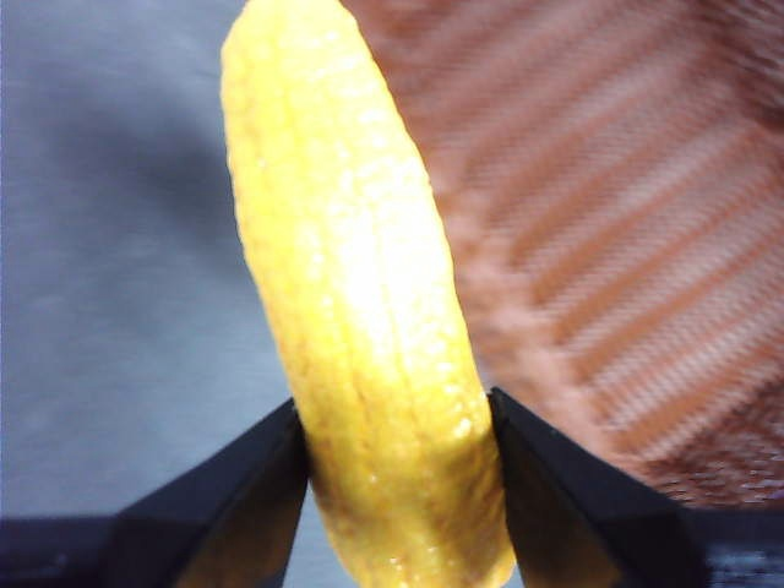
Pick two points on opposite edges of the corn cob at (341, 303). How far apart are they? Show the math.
Physical span ≈ 4.4 cm
Endpoints: (270, 324), (452, 271)
Span in the image = √((452 - 270)² + (324 - 271)²) = 190 px
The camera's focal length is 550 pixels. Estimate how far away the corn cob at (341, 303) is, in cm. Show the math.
Depth = focal length · physical span / span in the image = 550 · 4.4 / 190 = 12.7 cm
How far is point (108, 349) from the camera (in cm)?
33.5
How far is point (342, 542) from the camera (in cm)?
13.8
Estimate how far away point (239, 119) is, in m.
0.123
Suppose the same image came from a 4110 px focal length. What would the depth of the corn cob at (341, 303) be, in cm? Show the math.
Depth = focal length · physical span / span in the image = 4110 · 4.4 / 190 = 95.2 cm
